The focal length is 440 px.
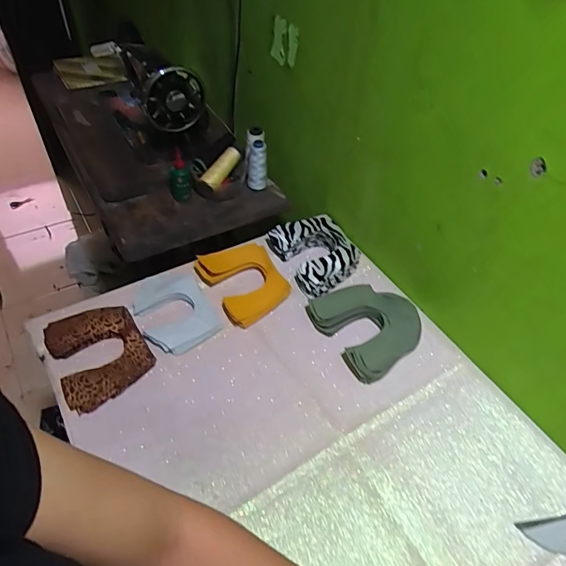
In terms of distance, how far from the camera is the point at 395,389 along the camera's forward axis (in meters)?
0.696

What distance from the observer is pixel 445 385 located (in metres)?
0.708

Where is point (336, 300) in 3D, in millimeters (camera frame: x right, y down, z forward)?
(96, 32, 786)

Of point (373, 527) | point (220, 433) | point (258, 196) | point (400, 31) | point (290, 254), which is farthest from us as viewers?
point (258, 196)

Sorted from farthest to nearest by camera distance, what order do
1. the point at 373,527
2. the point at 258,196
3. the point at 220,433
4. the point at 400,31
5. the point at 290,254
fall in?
1. the point at 258,196
2. the point at 290,254
3. the point at 400,31
4. the point at 220,433
5. the point at 373,527

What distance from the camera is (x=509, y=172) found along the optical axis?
1.882 ft

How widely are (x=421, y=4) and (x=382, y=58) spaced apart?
11.2cm

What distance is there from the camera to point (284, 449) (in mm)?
623

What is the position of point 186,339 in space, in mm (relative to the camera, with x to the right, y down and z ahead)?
(-161, 94, 726)

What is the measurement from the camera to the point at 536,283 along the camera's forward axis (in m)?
0.608

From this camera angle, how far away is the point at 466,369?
2.402ft

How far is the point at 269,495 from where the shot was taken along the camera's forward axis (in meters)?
0.579

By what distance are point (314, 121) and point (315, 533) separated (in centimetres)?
87.4

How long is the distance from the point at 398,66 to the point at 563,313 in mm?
506

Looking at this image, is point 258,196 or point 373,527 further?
point 258,196

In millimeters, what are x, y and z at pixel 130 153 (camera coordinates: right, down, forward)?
(-402, -340, 1147)

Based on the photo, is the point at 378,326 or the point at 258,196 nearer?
the point at 378,326

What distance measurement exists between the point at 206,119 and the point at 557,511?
996 mm

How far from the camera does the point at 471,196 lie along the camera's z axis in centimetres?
65.1

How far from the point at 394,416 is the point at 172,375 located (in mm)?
350

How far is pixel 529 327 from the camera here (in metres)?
0.636

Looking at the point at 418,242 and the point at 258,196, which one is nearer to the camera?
the point at 418,242

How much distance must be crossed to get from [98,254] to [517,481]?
5.014ft
